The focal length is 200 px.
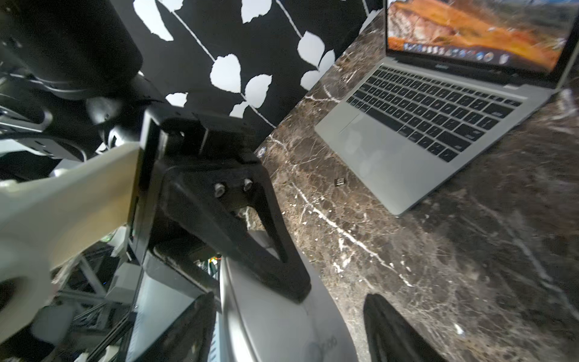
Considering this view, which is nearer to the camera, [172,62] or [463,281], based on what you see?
[463,281]

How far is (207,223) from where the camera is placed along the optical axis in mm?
90

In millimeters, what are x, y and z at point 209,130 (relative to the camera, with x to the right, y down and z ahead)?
(-40, -27, 104)

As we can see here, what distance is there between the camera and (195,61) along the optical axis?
55.1 centimetres

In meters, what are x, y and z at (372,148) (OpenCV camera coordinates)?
(0.153, -0.063, 0.361)

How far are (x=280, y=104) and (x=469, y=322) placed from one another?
0.640 m

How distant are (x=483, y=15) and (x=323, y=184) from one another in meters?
0.308

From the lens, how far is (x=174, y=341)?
0.210ft

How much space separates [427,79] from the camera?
1.157 ft

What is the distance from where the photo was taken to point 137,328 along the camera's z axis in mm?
627

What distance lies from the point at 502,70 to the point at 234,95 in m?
0.581

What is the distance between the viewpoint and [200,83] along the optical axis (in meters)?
0.580

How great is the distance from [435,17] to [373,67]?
15.3 centimetres

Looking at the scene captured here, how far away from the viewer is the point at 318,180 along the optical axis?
1.386 feet

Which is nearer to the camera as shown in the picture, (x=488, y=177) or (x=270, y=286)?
(x=270, y=286)

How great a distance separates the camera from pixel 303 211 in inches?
16.06

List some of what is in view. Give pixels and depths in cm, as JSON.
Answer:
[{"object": "silver laptop", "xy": [422, 125], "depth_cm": 31.7}, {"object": "white wireless mouse", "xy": [282, 332], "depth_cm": 8.3}]

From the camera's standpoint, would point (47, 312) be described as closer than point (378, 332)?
No
